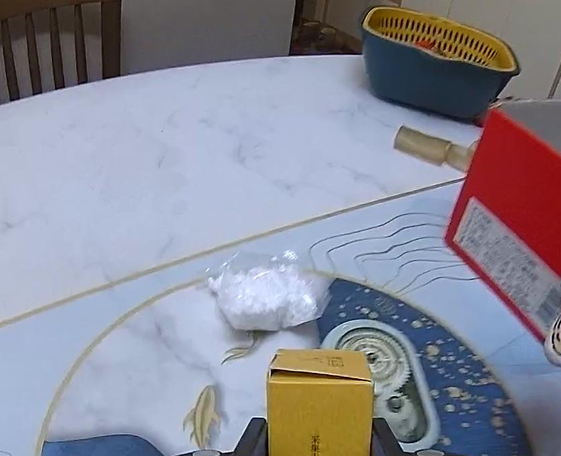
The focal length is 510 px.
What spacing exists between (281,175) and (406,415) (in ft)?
0.73

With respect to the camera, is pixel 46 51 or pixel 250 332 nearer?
pixel 250 332

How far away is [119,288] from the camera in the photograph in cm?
28.7

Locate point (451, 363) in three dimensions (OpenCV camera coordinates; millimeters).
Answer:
(96, 74, 265)

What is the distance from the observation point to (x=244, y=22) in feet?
4.25

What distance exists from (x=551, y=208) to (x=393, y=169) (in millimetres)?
174

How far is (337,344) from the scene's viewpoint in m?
0.25

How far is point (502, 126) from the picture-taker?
27.8cm

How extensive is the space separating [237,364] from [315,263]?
3.63 inches

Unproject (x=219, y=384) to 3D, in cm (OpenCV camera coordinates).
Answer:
(-3.1, 7.7, 24.2)

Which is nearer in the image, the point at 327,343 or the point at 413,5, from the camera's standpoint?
the point at 327,343

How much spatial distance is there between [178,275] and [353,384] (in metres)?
0.19

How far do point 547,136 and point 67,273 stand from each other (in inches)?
13.50

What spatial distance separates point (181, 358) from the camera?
0.25 m

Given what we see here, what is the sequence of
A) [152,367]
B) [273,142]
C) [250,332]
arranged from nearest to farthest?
[152,367] < [250,332] < [273,142]

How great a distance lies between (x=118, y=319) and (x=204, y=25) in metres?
1.14

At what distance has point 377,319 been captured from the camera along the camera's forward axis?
28.6cm

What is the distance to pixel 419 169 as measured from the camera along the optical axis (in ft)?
1.39

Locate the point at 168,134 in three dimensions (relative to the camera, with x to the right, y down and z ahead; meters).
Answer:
(-0.097, -0.083, 0.428)

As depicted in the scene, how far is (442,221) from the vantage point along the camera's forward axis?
1.213 ft

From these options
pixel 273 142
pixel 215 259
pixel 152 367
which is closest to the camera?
pixel 152 367

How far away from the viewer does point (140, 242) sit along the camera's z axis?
318 millimetres

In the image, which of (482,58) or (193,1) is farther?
(193,1)
